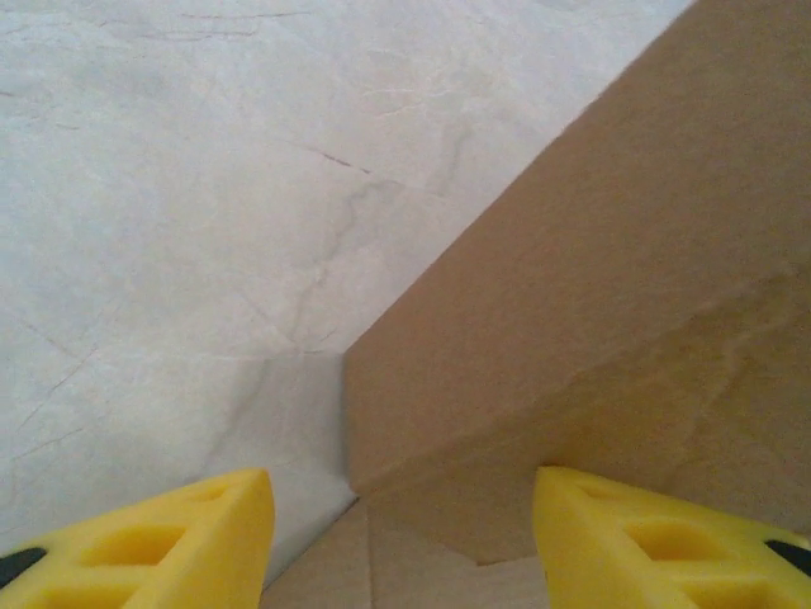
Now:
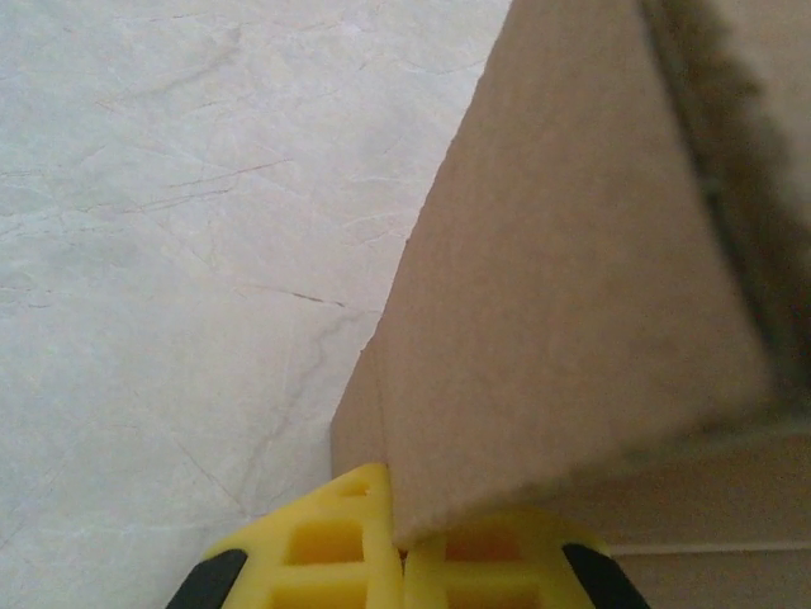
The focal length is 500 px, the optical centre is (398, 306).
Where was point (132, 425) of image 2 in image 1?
[187, 263]
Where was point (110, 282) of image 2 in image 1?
[142, 113]
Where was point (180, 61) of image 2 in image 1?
out of view
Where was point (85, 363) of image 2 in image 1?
[130, 196]
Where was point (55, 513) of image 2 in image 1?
[125, 338]
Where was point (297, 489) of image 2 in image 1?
[340, 332]
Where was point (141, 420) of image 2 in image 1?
[195, 259]
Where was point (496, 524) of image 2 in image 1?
on the gripper
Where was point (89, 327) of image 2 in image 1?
[127, 159]
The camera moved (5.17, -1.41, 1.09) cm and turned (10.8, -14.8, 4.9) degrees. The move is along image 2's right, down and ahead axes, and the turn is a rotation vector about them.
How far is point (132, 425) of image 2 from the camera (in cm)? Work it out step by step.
Match in image 1: (187, 263)
Lens distortion: small
Corrected for the turn = (187, 263) rotated by (-10.8, 14.8, -4.9) degrees = (328, 369)
Disparity in x = 328 - 132 = 196 px
Pixels from centre = 328 - 398 = -70 px
Depth = (focal length * move right - pixels from centre * move ahead) / disparity = (500 * 5.17 - (-70) * 1.09) / 196 = (2585 - (-76.3)) / 196 = 2661.3 / 196 = 13.6 cm
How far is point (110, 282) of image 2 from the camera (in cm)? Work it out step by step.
Match in image 1: (142, 113)
Lens distortion: small
Corrected for the turn = (142, 113) rotated by (-10.8, 14.8, -4.9) degrees = (287, 242)
Disparity in x = 287 - 110 = 177 px
Pixels from centre = 287 - 398 = -111 px
Depth = (focal length * move right - pixels from centre * move ahead) / disparity = (500 * 5.17 - (-111) * 1.09) / 177 = (2585 - (-120.99)) / 177 = 2705.99 / 177 = 15.3 cm
